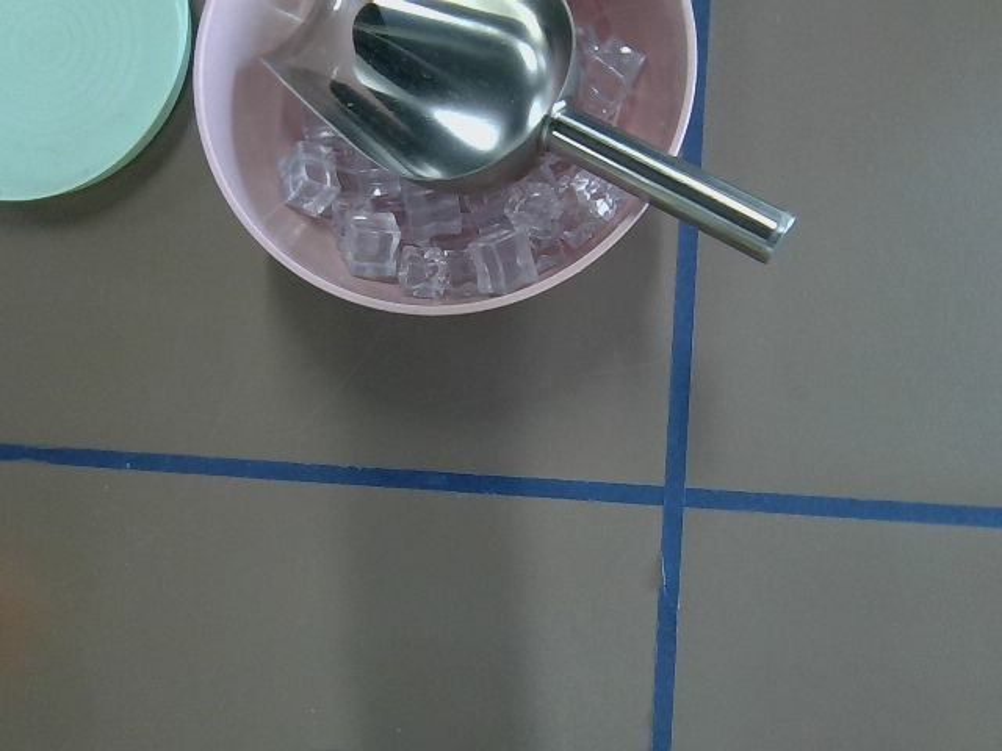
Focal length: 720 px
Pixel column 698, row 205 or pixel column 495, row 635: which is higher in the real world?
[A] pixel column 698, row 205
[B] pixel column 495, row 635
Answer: A
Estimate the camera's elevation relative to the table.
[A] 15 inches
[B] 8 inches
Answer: A
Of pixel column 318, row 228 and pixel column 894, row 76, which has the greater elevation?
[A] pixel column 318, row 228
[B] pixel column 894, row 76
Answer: A
